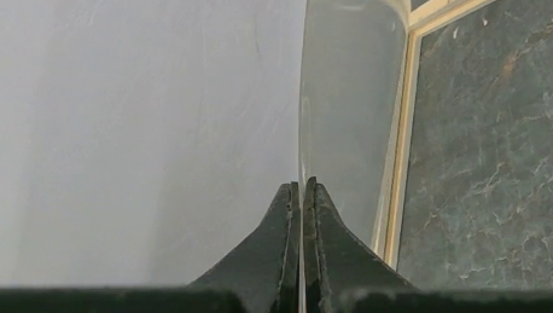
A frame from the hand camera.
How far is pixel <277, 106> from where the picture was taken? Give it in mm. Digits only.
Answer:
687
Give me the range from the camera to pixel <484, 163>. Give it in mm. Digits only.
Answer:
380
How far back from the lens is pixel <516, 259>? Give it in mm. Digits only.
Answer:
332
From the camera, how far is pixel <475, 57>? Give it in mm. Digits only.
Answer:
410
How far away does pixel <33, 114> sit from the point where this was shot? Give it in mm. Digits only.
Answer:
640
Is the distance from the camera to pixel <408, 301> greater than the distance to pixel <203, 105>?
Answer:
No
